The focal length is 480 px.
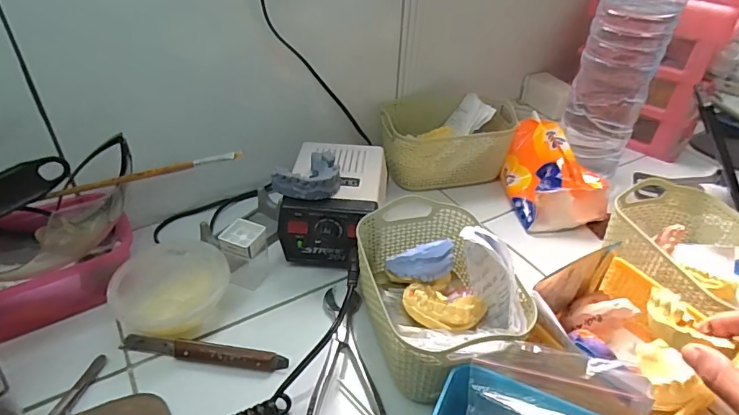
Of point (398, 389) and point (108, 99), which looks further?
point (108, 99)

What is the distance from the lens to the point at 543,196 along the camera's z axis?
557mm

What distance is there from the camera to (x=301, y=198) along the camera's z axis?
18.29 inches

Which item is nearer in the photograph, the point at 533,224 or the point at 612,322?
the point at 612,322

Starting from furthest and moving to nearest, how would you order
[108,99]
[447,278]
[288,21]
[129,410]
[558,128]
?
[288,21] > [558,128] > [108,99] > [447,278] > [129,410]

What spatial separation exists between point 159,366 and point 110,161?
0.199 m

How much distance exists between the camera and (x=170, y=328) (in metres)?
0.437

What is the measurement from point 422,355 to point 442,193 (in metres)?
0.318

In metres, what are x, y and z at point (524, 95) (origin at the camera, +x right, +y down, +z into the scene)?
(0.256, -0.184, 0.789)

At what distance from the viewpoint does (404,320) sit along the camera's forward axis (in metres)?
0.423

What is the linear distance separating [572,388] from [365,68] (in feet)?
2.738

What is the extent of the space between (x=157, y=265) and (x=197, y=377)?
0.121 meters

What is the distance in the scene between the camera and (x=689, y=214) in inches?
20.40

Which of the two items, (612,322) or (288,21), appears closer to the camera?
(612,322)

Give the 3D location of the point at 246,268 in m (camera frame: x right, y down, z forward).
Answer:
(-0.130, 0.064, 0.501)

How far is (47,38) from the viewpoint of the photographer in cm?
43.1

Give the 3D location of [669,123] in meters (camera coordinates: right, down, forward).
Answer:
(0.424, -0.119, 0.680)

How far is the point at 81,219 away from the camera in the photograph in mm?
463

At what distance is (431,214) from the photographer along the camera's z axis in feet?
1.571

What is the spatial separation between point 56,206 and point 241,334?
208 mm

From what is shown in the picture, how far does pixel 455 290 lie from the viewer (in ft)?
1.535

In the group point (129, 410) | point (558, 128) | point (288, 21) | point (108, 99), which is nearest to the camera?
point (129, 410)

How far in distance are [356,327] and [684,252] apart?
1.164ft
